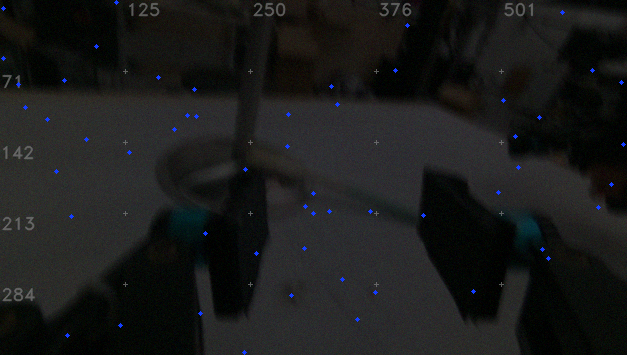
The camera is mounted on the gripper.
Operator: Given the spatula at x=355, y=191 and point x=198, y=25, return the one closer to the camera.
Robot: spatula at x=355, y=191
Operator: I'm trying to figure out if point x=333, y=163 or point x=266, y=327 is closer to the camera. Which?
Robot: point x=266, y=327
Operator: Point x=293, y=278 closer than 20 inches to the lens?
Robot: yes
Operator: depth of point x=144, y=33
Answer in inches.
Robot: 73.4
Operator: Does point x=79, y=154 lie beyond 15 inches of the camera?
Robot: no
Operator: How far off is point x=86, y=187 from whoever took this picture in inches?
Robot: 9.9
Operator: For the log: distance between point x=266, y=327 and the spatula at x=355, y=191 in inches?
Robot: 6.5
